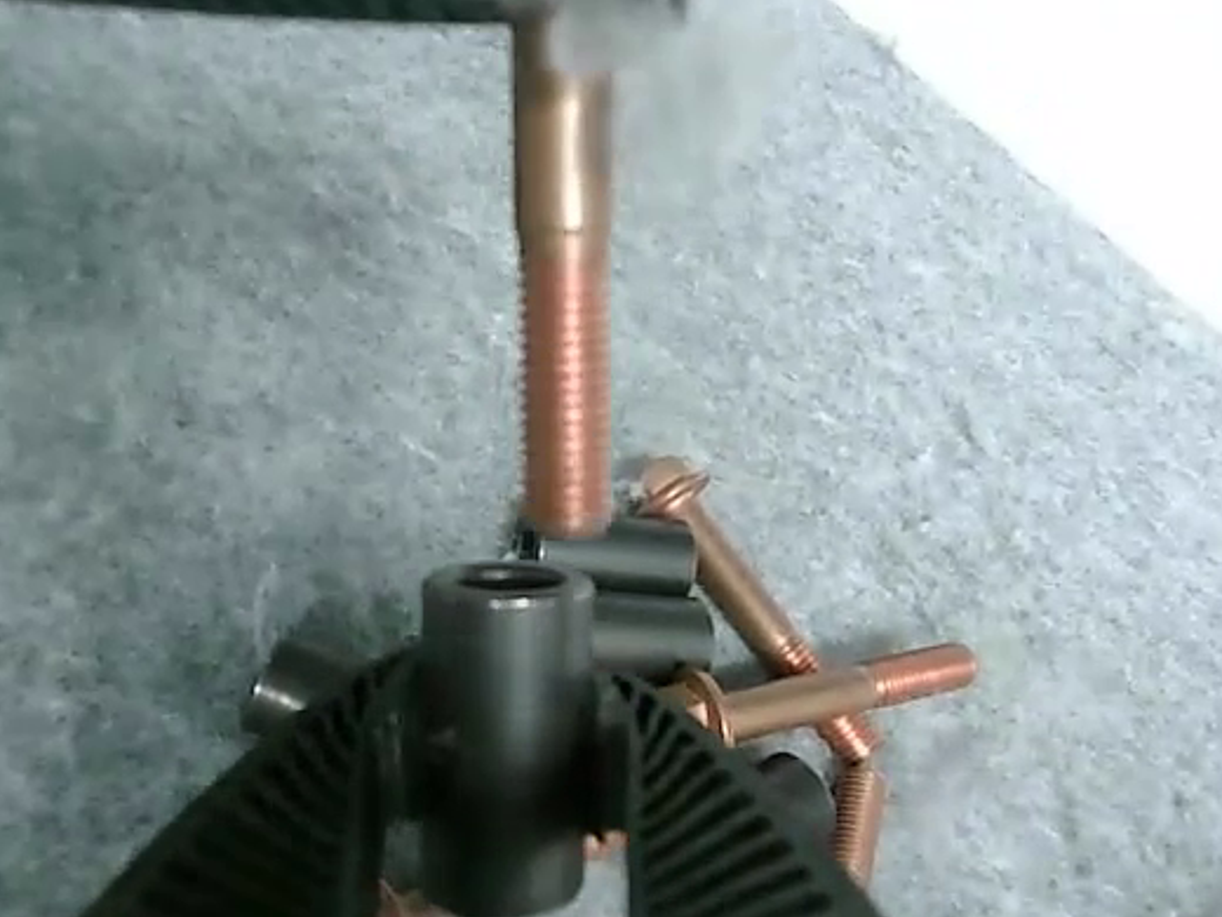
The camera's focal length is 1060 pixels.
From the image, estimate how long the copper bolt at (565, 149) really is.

5.1 centimeters

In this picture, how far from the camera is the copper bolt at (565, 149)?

10.9 centimeters

